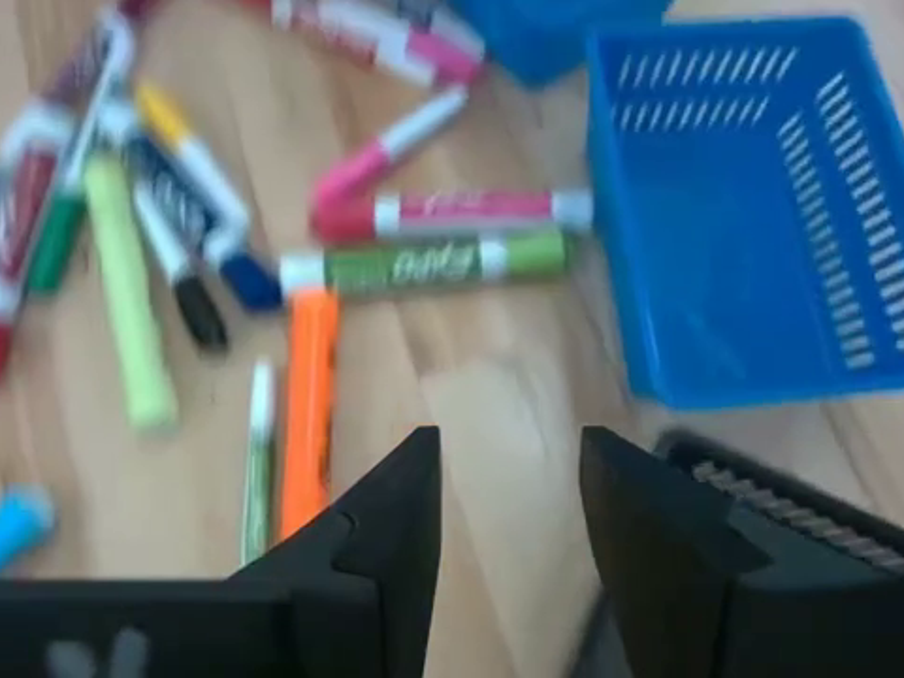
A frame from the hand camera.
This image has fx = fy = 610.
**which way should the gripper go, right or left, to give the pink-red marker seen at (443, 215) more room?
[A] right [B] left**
A

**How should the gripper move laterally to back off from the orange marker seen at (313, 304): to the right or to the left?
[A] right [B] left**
A

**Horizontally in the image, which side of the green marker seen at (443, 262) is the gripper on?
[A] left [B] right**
B

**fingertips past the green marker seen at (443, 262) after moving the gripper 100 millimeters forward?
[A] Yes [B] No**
B

